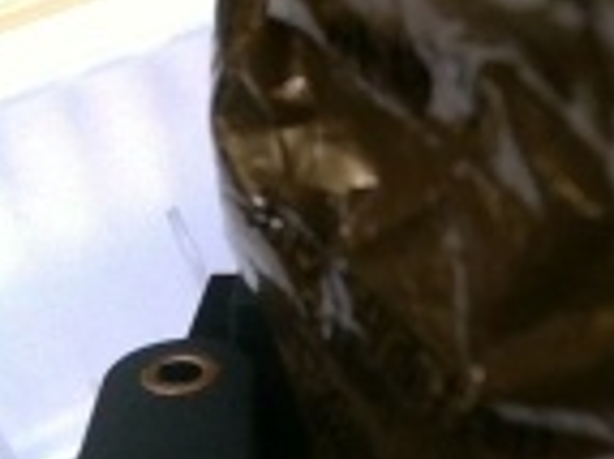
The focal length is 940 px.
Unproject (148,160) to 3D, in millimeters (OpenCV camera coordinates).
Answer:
(-28, -13, 172)

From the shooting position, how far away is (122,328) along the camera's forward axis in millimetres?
195

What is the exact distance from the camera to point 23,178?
0.532 ft

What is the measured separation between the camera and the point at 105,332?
19.4cm

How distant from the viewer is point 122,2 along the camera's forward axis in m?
0.338

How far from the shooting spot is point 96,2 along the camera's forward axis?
13.37 inches

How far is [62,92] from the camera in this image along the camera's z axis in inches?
6.09

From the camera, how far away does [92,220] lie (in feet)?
0.574

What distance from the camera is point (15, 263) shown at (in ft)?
0.570

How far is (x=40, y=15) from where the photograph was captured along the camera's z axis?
338 millimetres
